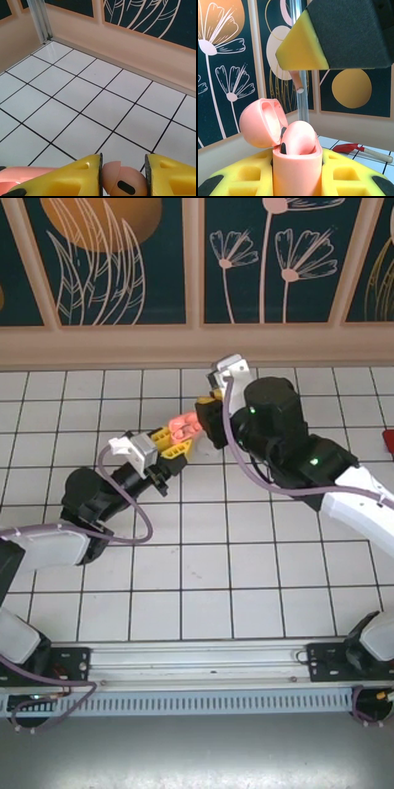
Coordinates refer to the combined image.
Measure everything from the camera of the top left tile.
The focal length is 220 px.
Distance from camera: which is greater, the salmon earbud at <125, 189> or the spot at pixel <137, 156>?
spot at pixel <137, 156>
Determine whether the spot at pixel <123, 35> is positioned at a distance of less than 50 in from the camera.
Yes.
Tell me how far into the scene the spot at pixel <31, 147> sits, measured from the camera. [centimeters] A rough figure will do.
49
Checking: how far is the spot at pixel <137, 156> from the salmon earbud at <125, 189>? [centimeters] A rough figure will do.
38
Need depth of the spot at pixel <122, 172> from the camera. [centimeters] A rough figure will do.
9
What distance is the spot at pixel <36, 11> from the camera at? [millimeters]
761
